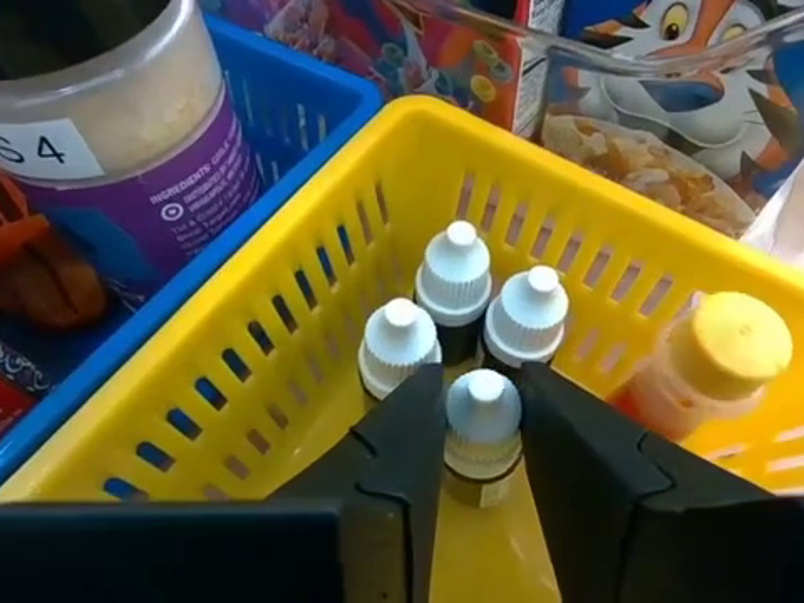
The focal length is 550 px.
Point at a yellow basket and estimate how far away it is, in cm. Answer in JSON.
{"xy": [230, 402], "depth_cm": 11.5}
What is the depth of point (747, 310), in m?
0.089
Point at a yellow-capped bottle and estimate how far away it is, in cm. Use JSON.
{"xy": [724, 350], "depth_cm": 8.6}
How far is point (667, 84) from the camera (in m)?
0.146
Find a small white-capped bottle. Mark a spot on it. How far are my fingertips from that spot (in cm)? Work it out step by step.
Where the fingertips would meet: at (494, 392), depth ≈ 10.9 cm
Small white-capped bottle: at (453, 278), depth ≈ 11.5 cm
Ahead = object depth - fingertip depth = 11.5 - 10.9 = 0.6 cm
Right of the fingertips ≈ -0.8 cm
Down from the fingertips ≈ -2.3 cm
Distance = √(ahead² + right² + down²) = √(0.6² + (-0.8)² + (-2.3)²) = 2.5 cm
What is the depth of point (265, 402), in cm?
12.5
